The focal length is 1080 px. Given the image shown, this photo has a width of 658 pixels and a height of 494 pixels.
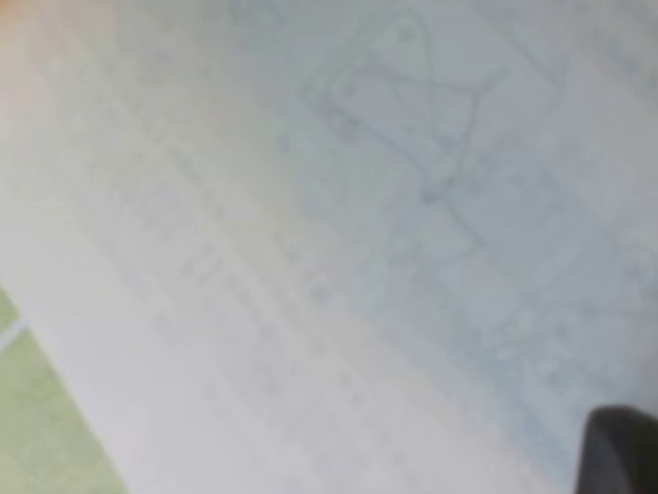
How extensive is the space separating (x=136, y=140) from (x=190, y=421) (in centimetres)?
4.6

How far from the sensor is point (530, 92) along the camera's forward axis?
14.6 centimetres

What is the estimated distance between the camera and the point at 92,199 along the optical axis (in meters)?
0.178

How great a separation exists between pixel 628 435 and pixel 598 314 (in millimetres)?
31

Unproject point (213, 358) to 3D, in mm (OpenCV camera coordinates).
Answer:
(-18, 17, 165)

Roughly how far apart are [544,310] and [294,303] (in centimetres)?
3.6

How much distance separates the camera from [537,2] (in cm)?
14.6

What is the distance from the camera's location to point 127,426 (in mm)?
172

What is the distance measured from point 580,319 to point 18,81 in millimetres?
105

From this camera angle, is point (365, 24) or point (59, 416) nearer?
point (365, 24)

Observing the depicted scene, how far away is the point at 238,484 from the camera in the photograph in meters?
0.162

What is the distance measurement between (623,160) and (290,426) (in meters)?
0.059

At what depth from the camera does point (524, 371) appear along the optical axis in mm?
143

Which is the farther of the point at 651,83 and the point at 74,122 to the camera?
the point at 74,122

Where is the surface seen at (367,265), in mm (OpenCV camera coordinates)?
(5, 3, 154)

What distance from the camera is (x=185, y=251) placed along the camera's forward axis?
6.62 inches

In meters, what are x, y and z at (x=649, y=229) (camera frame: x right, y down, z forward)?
(0.039, -0.002, 0.138)

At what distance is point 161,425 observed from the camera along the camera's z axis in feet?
0.555

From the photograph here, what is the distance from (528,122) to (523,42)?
1.1cm

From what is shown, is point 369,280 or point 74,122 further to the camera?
point 74,122

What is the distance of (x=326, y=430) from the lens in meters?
0.155
